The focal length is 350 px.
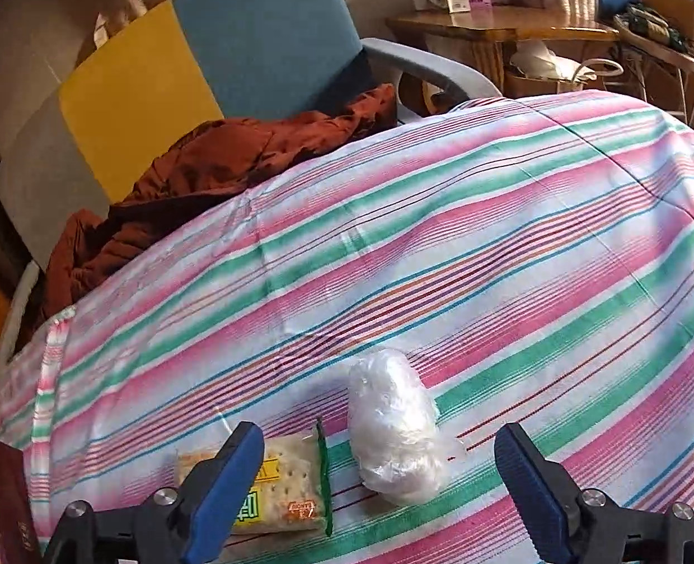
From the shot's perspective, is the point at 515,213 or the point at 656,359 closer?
the point at 656,359

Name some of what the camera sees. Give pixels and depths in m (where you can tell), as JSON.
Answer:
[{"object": "cluttered wooden side table", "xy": [498, 29]}, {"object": "striped tablecloth", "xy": [548, 276], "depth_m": 0.193}, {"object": "cracker packet", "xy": [291, 492], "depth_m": 0.142}]

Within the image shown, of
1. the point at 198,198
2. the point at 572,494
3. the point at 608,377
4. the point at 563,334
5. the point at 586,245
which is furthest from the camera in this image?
the point at 198,198

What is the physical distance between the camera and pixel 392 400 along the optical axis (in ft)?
0.463

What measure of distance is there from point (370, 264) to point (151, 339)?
0.200 metres

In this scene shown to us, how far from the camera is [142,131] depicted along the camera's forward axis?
27.65 inches

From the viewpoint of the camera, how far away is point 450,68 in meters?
0.488

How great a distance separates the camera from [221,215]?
34.8 centimetres

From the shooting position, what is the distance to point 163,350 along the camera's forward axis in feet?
0.833

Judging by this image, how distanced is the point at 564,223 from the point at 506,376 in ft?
0.434

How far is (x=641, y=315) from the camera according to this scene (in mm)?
155

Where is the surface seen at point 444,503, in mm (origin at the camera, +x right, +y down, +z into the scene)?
(45, 103, 133)

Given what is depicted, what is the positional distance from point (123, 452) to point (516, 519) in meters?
0.271

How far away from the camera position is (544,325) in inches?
6.86

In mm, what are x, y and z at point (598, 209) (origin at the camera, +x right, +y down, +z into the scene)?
(194, -66, 215)

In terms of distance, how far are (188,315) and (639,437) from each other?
0.326 meters

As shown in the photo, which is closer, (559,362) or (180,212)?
(559,362)

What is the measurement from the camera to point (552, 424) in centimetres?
13.9
